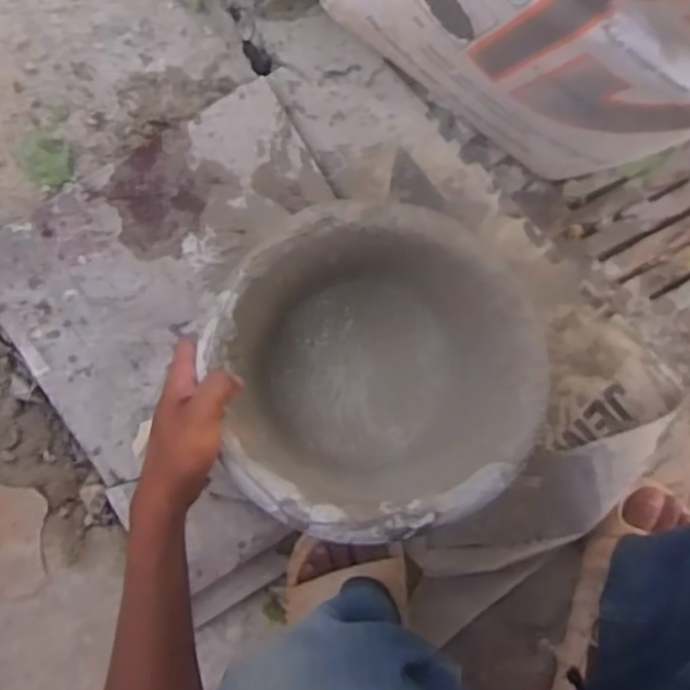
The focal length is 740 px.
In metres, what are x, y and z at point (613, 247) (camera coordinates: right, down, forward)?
(0.283, -0.102, 0.778)

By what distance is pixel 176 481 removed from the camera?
1.712ft

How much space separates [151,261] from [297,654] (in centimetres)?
47.1

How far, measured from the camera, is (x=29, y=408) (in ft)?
2.32

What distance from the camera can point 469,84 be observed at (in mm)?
651

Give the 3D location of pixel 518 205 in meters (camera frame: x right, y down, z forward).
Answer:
(0.181, -0.145, 0.772)

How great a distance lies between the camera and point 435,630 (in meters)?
0.70

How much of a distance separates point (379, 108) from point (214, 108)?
0.16 meters

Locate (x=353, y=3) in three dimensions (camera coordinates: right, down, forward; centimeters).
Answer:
(0.8, -30.2, 65.4)

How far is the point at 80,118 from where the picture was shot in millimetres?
690

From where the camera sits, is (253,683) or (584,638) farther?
(584,638)

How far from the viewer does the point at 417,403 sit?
0.63 meters

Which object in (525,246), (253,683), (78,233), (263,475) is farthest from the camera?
(525,246)

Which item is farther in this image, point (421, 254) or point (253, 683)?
point (421, 254)

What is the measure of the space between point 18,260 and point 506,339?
442 mm

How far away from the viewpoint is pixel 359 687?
0.28 metres

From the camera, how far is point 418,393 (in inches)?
24.84

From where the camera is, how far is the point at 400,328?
2.079 feet

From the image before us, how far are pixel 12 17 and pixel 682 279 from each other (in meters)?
0.70

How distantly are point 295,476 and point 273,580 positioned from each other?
0.17 m

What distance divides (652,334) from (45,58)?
2.155 ft

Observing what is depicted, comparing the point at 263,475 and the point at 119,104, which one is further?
the point at 119,104

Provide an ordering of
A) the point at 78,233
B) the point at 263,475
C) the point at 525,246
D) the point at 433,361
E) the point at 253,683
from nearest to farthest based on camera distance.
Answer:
the point at 253,683
the point at 263,475
the point at 433,361
the point at 78,233
the point at 525,246
